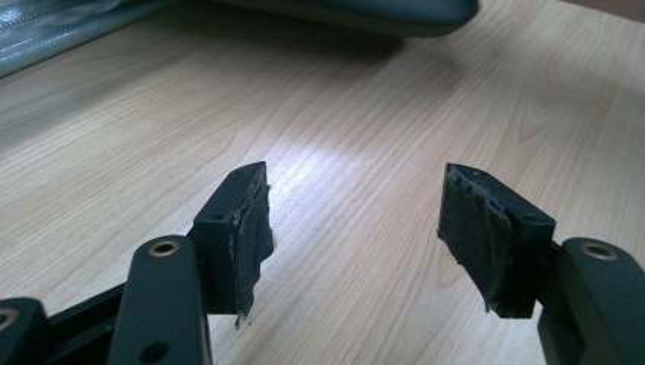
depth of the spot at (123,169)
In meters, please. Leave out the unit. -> 0.156
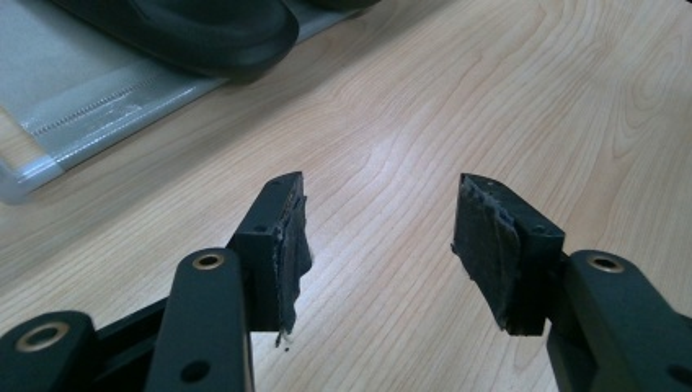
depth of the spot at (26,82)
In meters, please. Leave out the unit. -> 0.202
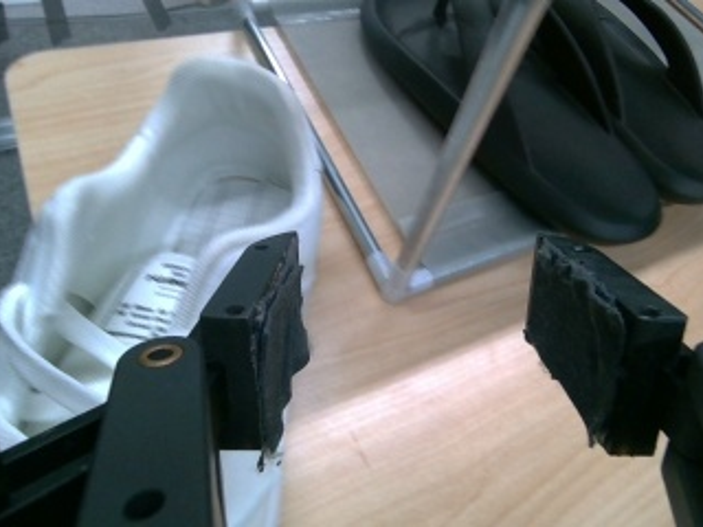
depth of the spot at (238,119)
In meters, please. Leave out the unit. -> 0.217
